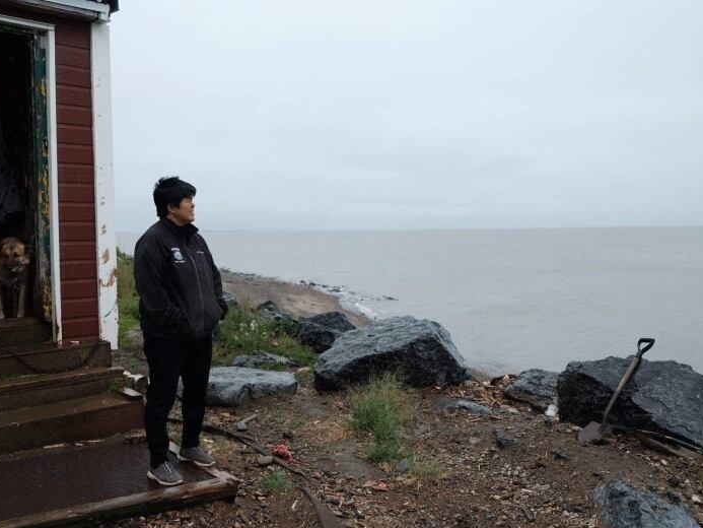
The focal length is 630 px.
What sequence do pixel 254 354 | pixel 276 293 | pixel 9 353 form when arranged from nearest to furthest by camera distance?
pixel 9 353 → pixel 254 354 → pixel 276 293

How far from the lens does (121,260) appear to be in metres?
16.9

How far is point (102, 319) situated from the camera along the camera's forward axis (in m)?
5.83

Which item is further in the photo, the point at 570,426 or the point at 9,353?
the point at 570,426

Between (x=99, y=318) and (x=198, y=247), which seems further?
(x=99, y=318)

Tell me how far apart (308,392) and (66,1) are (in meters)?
5.13

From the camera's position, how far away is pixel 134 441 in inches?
199

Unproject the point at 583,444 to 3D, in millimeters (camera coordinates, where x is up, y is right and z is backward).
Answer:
(-1732, 2234, -6071)

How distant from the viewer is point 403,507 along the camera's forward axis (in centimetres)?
511

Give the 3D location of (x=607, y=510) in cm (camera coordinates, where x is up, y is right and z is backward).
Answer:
(-187, 194, -479)

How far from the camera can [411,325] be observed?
8833 millimetres

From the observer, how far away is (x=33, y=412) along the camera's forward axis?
502cm

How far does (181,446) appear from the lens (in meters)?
4.76

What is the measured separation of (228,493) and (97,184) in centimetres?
303

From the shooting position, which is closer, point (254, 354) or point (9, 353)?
point (9, 353)

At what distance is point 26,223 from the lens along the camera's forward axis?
661 cm

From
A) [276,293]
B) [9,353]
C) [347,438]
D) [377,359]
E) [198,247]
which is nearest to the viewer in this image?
[198,247]

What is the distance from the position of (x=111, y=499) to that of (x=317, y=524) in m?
1.42

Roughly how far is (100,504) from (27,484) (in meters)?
0.70

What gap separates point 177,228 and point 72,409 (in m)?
2.03

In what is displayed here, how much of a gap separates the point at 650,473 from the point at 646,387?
108 centimetres

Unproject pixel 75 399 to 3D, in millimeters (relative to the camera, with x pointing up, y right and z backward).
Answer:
(-1158, -2359, -5369)

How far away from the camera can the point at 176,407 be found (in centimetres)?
682
